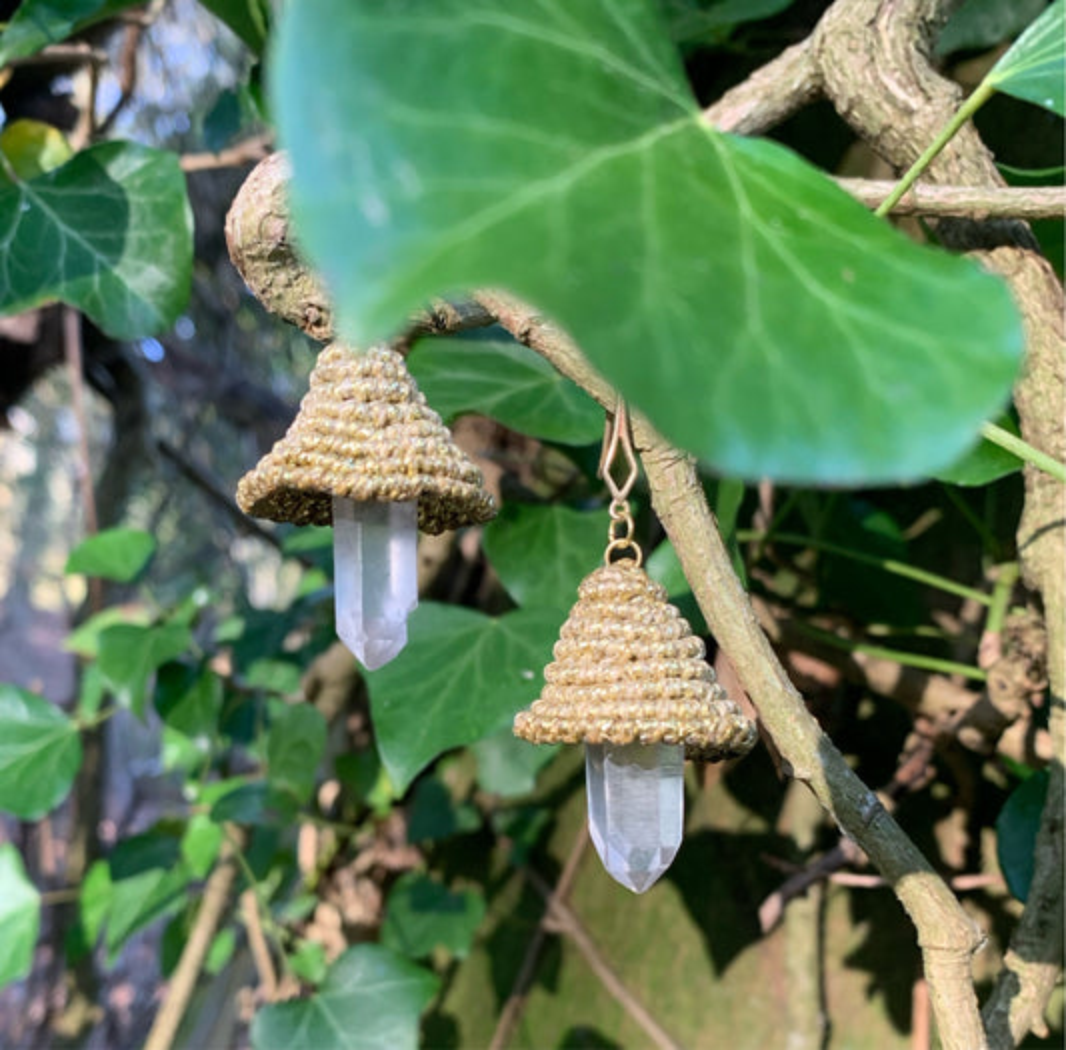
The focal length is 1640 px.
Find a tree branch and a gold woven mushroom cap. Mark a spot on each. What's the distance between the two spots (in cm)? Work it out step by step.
Tree branch: pixel (963, 199), depth ≈ 17.4 cm
Gold woven mushroom cap: pixel (365, 451), depth ≈ 16.0 cm
Offset in the image plane ≈ 6.8 cm
Depth offset = 17.4 − 16.0 = 1.4 cm
Straight-line distance = √(offset in the image plane² + depth offset²) = √(6.8² + 1.4²) = 6.9 cm
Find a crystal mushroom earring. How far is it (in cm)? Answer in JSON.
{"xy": [635, 697], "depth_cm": 15.6}
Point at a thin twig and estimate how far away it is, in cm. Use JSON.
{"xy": [83, 439], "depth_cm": 34.8}
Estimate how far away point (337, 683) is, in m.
0.337
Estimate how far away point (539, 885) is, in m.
0.339
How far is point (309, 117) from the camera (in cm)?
10.8
